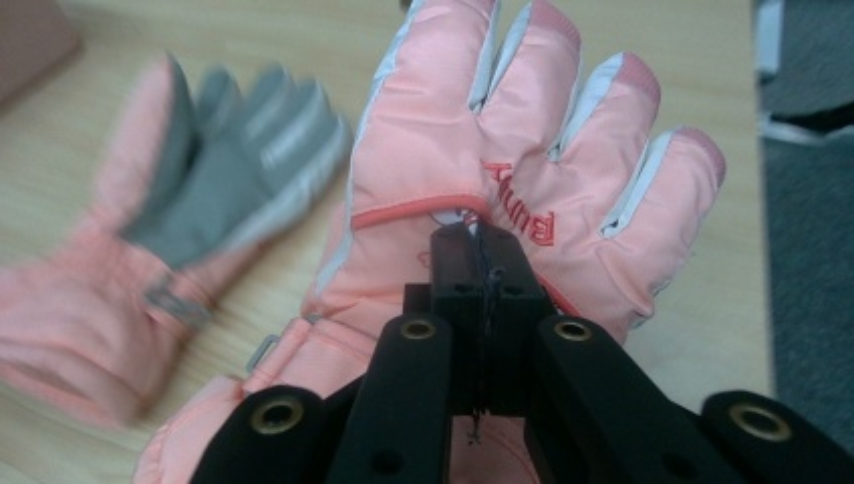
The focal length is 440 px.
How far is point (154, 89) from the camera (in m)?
0.22
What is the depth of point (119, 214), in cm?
20.5
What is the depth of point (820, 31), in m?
1.27
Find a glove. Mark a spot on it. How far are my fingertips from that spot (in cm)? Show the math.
Where the fingertips would meet: at (460, 267), depth ≈ 11.2 cm
Glove: at (220, 164), depth ≈ 23.0 cm
Forward = object depth - fingertip depth = 23.0 - 11.2 = 11.8 cm
Right of the fingertips ≈ -11.7 cm
Down from the fingertips ≈ -4.7 cm
Straight-line distance = sqrt(forward^2 + right^2 + down^2) = sqrt(11.8^2 + (-11.7)^2 + (-4.7)^2) = 17.3 cm
